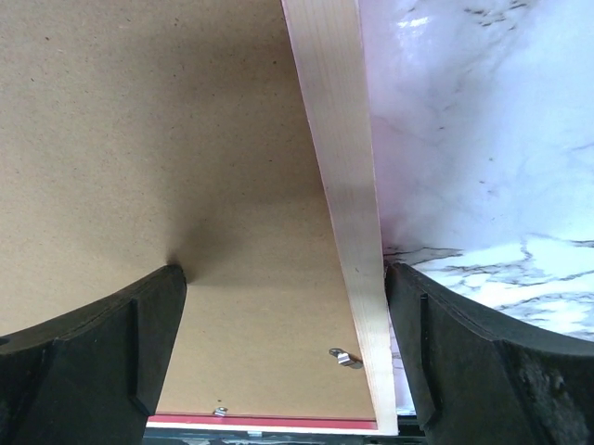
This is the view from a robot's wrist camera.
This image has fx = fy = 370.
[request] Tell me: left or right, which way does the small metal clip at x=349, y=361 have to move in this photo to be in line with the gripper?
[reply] left
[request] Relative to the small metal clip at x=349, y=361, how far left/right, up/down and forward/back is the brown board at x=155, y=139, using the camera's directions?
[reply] 0.073 meters left, 0.103 meters up and 0.090 meters back
